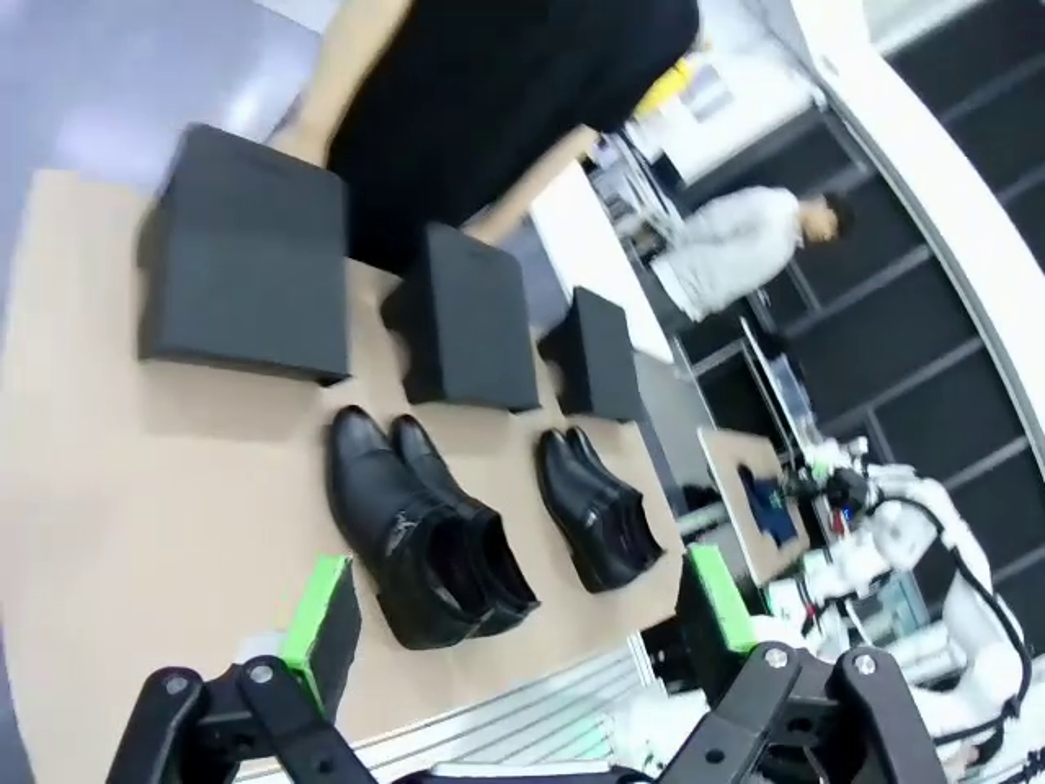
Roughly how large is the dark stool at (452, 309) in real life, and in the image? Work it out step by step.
Real size: about 23.9 cm
Edge pixels: (441, 226), (466, 402)
Size in the image = sqrt((466 - 441)^2 + (402 - 226)^2) = 178 px
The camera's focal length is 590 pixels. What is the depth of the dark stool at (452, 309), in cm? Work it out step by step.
Depth = focal length * real size / size in the image = 590 * 23.9 / 178 = 79.2 cm
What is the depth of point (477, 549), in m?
0.581
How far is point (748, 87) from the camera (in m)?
4.947
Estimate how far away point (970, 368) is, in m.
3.827
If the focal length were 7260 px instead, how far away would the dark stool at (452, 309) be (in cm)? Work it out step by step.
Depth = focal length * real size / size in the image = 7260 * 23.9 / 178 = 974.8 cm
